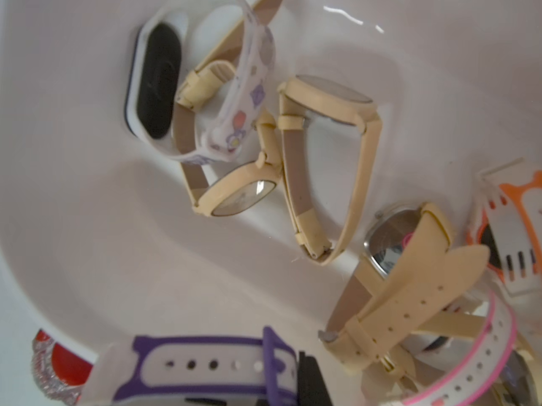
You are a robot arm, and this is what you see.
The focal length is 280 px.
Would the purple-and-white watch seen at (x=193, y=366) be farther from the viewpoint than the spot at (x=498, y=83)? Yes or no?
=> no
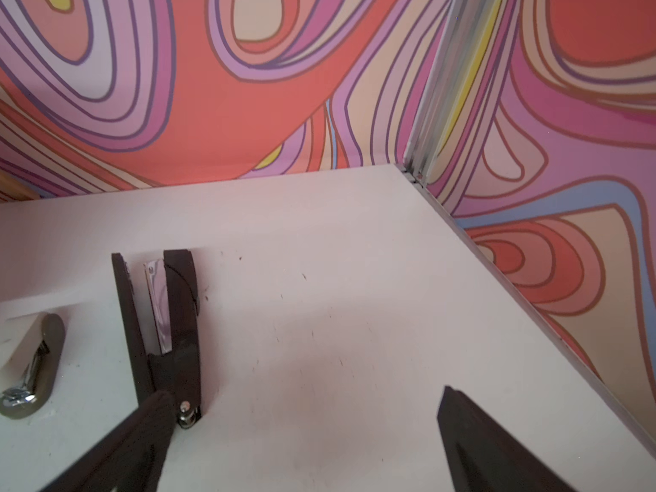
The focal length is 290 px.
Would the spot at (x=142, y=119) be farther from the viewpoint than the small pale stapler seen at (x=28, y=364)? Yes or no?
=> yes
